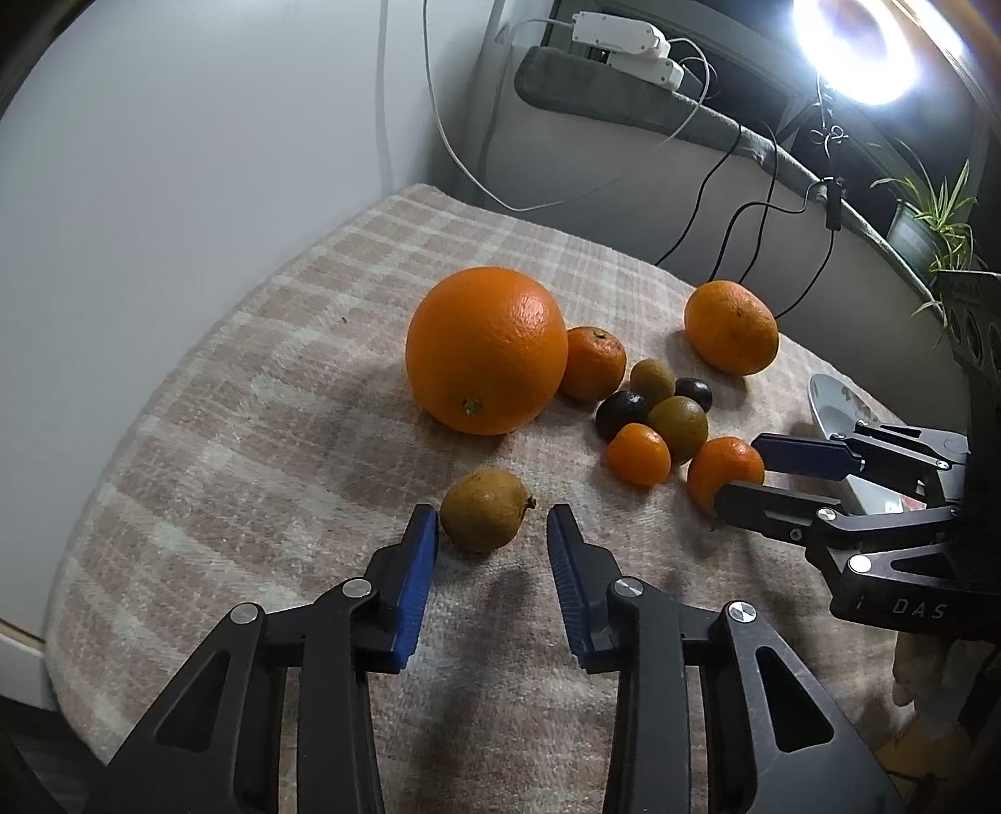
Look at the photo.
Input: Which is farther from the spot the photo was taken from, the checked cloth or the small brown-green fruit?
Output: checked cloth
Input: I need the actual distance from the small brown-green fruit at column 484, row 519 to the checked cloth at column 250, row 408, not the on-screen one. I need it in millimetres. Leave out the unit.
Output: 108
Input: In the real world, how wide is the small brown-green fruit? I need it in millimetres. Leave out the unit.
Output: 29
